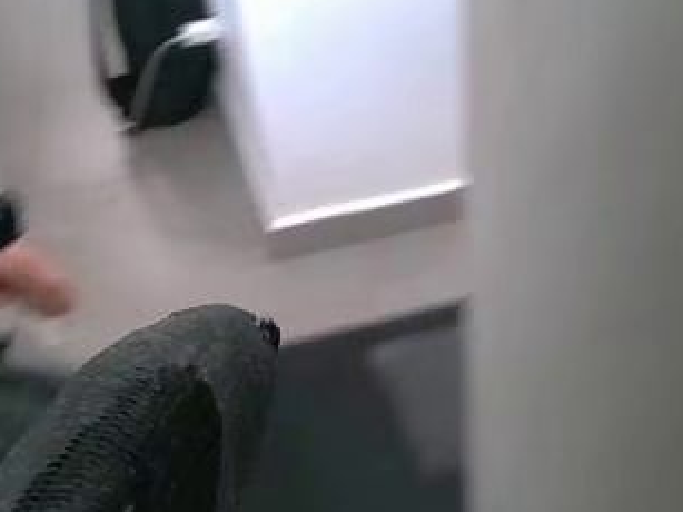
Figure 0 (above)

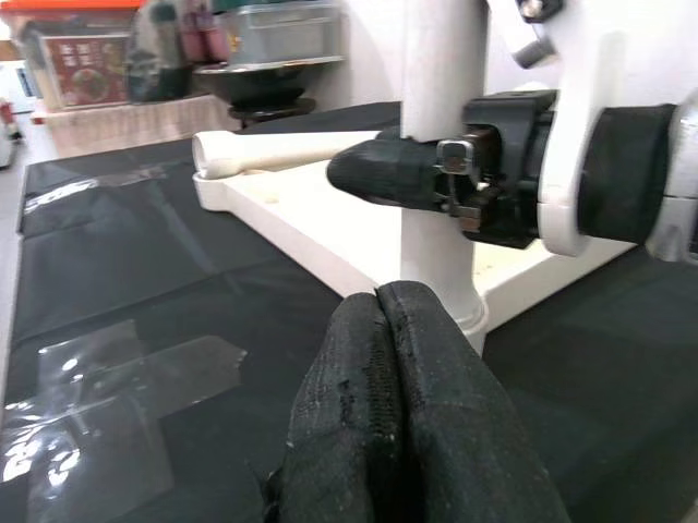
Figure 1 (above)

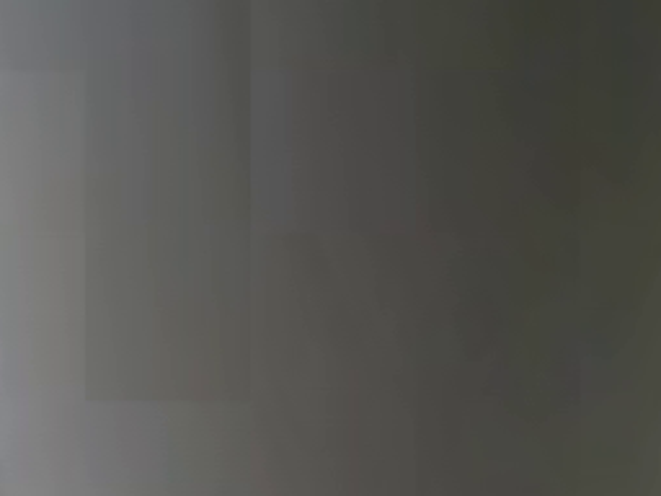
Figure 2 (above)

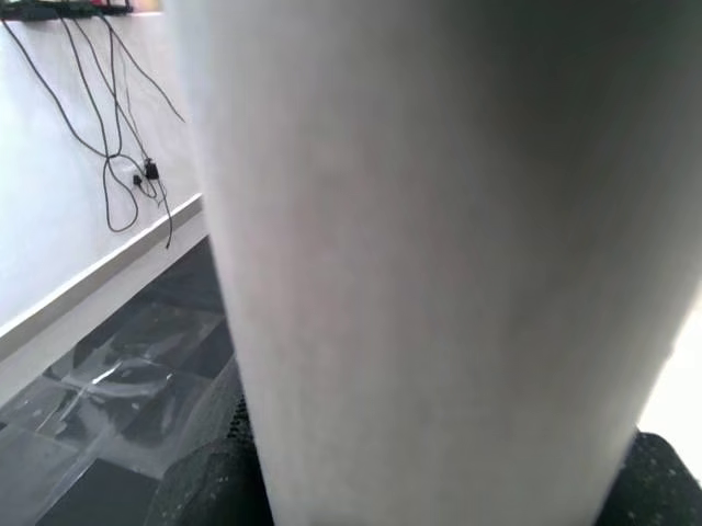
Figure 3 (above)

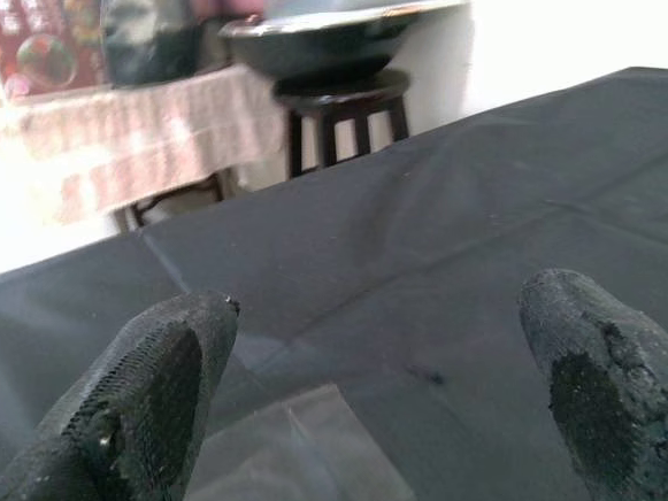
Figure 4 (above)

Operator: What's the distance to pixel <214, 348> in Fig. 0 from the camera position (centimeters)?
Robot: 8.5 cm
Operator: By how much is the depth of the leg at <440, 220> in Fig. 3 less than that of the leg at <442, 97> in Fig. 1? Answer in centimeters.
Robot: 12.3 cm
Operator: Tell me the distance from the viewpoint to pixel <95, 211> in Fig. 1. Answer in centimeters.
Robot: 48.5 cm
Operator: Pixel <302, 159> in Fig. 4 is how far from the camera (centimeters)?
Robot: 99.3 cm
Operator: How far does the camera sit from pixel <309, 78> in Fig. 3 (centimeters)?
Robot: 3.9 cm
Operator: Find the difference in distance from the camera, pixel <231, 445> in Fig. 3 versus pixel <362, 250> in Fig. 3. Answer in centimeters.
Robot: 2.4 cm
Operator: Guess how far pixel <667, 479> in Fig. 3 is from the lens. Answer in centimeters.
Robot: 6.3 cm
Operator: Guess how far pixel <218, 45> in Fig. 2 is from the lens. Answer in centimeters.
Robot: 4.6 cm
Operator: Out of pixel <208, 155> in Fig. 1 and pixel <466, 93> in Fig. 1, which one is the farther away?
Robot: pixel <208, 155> in Fig. 1
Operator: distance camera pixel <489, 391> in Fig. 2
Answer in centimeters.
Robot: 5.0 cm
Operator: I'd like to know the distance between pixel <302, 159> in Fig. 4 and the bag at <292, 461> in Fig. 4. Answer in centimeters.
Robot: 88.7 cm
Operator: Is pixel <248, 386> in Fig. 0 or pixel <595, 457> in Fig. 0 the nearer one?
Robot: pixel <595, 457> in Fig. 0
